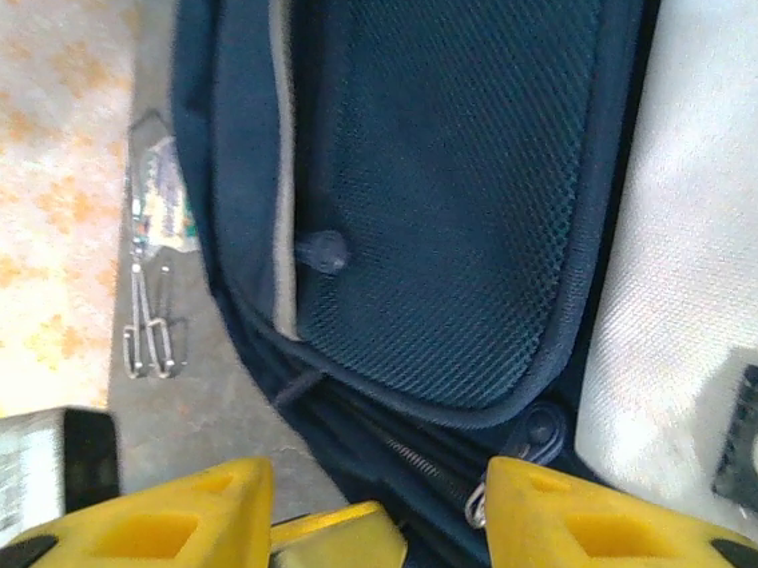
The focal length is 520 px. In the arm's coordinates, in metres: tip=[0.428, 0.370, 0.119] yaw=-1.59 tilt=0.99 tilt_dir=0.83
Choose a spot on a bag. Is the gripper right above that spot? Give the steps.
Bag: at (399, 136)
Spot straight below the gripper: (532, 449)
Gap right in the image ≈ -0.028 m
Gap up in the image ≈ 0.082 m
Image right, in the arm's axes = (cos(yaw), sin(yaw)) = (cos(-1.59), sin(-1.59)) = (-0.019, -1.000)
Image up, in the arm's axes = (-sin(yaw), cos(yaw)) = (1.000, -0.019)
Move = gap right × image right + gap up × image up = -0.028 × (-0.019, -1.000) + 0.082 × (1.000, -0.019) = (0.083, 0.026) m
New position = tip + move = (0.428, 0.370) + (0.083, 0.026) = (0.511, 0.396) m
Length of the move = √(0.083² + 0.026²) = 0.087 m
Lined up (within 0.02 m)? 0.087 ≥ 0.02, so no
